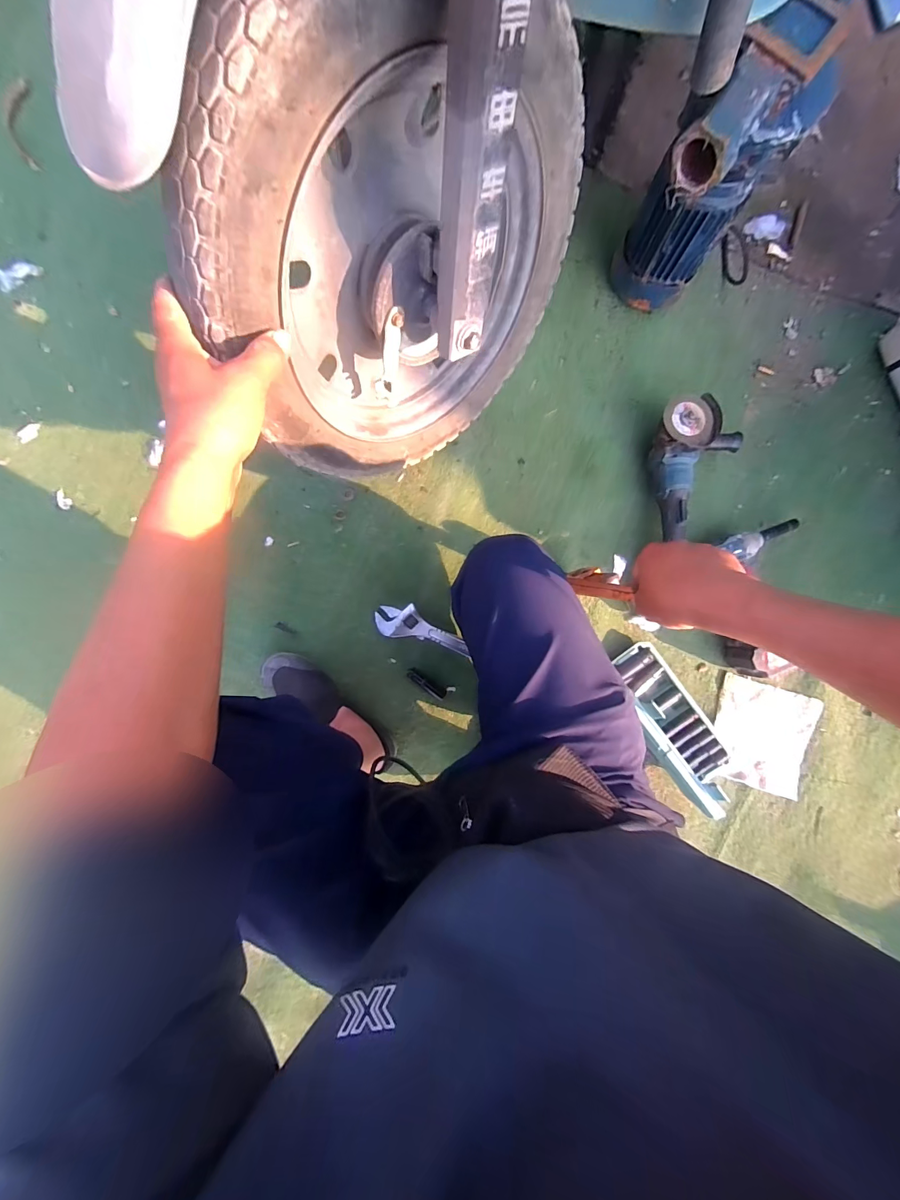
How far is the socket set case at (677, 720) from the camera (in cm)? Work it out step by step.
Edge pixels: (612, 661), (725, 814)
Physical size ≈ 33.4 cm
Apparent size = √((725 − 612)² + (814 − 661)²) = 190 px
Focal length ≈ 420 px
Depth = focal length × physical size ÷ apparent size = 420 × 33.4 ÷ 190 = 73.8 cm
